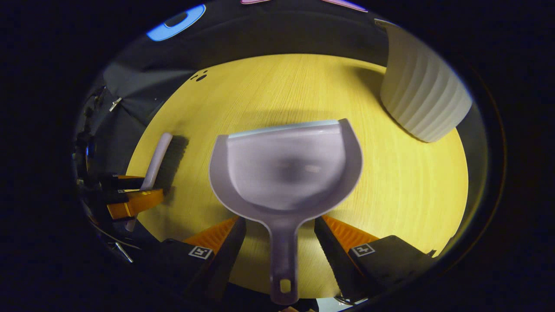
camera-to-point at (206, 177) distance (centimetres) = 20.9
camera-to-point at (229, 131) distance (centimetres) = 23.9
camera-to-point at (345, 206) distance (centimetres) = 15.7
